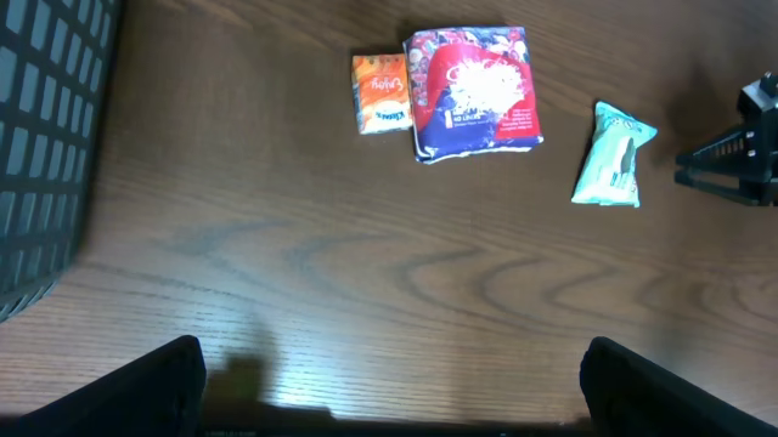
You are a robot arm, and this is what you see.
**Question:** For a two-finger grasp, how wide is the orange packet? No need to be exact. Say it as you would aloud.
**Answer:** five centimetres

**Question:** How far is the orange packet from me, looking through this camera? No need to be exact. Say it as you would aloud.
**Answer:** thirty-nine centimetres

